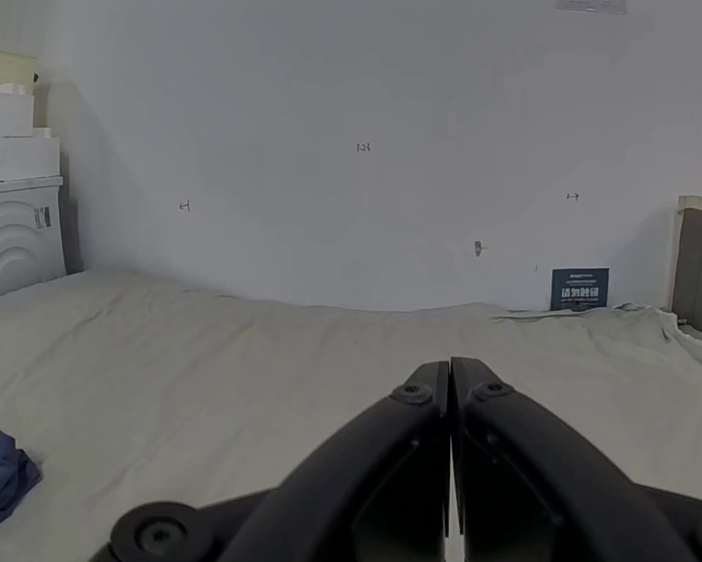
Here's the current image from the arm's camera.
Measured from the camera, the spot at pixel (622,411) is 0.576 meters away.
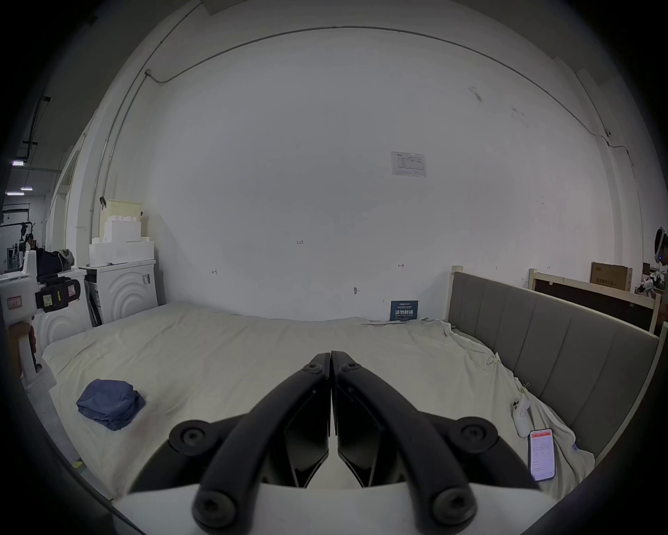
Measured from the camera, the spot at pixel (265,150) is 1.117 meters away.
